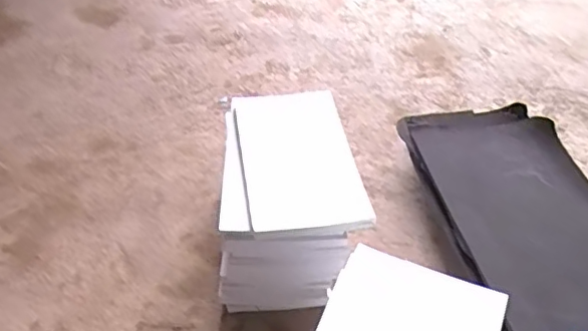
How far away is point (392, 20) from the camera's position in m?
1.487

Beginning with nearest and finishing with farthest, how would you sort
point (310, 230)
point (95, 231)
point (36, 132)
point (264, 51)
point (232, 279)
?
point (310, 230)
point (232, 279)
point (95, 231)
point (36, 132)
point (264, 51)

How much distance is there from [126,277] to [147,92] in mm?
504

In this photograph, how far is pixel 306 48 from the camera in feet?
4.512

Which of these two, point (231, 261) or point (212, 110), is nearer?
point (231, 261)

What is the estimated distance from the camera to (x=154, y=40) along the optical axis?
1400mm

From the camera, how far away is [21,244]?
0.897 meters

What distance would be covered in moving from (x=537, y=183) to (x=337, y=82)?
51.4 cm

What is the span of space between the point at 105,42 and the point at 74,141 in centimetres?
38.8

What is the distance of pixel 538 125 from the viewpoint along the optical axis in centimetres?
101.1

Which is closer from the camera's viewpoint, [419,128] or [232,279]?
[232,279]

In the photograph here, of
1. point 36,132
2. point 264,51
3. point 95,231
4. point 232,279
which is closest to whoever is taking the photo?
point 232,279

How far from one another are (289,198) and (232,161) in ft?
0.371

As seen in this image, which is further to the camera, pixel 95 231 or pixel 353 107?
pixel 353 107

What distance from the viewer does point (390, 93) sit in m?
1.228

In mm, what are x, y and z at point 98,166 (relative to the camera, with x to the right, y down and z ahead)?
(-357, 1, 1038)

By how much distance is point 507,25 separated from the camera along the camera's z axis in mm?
1450

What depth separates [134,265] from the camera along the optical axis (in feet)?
2.840

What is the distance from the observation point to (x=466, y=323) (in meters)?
0.524

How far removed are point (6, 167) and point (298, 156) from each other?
1.927 feet

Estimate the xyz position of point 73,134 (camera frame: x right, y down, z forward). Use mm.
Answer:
(-427, -59, 1100)

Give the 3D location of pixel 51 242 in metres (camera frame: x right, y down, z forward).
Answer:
(-0.380, 0.120, 0.889)

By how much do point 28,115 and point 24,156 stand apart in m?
0.143
